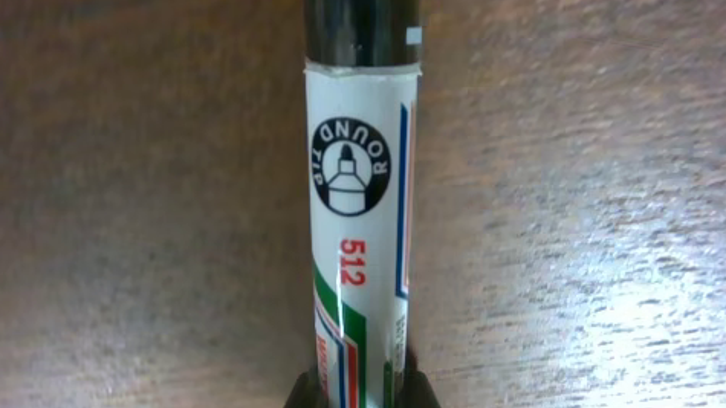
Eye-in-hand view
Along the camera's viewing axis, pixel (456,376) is 4 in out.
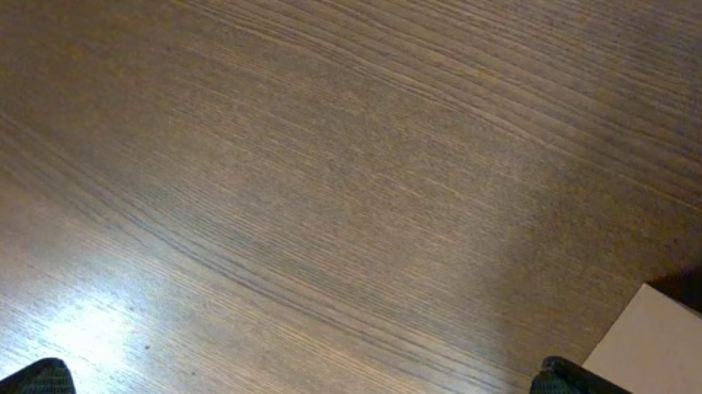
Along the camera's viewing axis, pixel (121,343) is 14 in out.
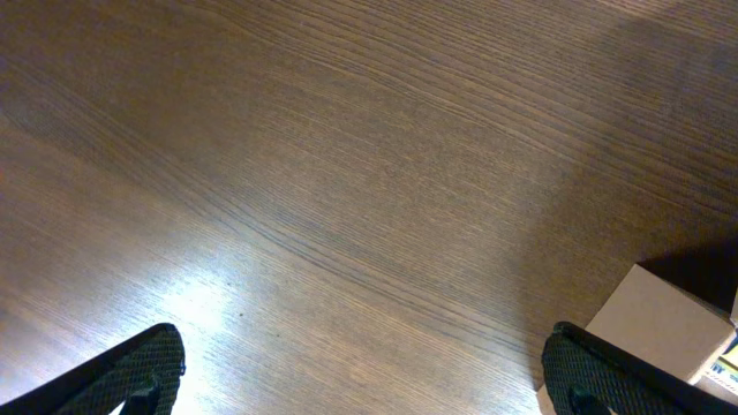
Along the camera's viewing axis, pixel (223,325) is 15 in out.
